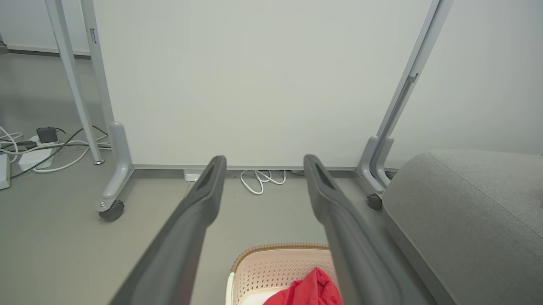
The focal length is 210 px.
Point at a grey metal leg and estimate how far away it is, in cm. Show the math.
Position in the image: (117, 136)
Opposite edges: (111, 206), (124, 131)
Size in pixels = sqrt((124 - 111)^2 + (206 - 131)^2) = 76 px
Physical size ≈ 24.0 cm
Distance from the camera = focal length * physical size / size in pixels = 210 * 24.0 / 76 = 66.3 cm
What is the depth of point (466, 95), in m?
0.809
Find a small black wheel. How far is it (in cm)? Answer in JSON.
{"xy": [112, 213], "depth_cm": 60.2}
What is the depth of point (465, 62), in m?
0.733
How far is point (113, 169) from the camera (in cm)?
80.6
